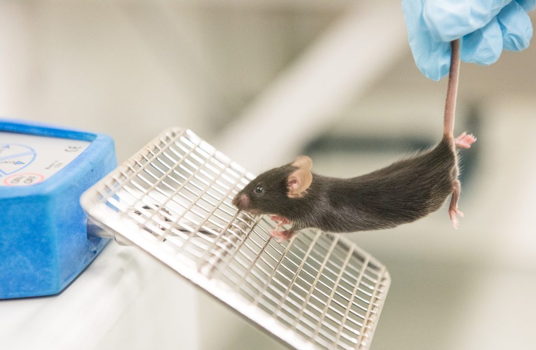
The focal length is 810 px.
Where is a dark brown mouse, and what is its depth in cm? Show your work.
Pixel: (365, 190)
Edges: (241, 210), (475, 138)
Apparent size = sqrt((475 - 241)**2 + (210 - 138)**2) = 245 px
Real size ~ 9.3 cm
Depth = focal length * real size / apparent size = 810 * 9.3 / 245 = 30.7 cm
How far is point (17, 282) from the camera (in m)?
0.28
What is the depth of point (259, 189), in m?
0.32
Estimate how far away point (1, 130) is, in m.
0.34
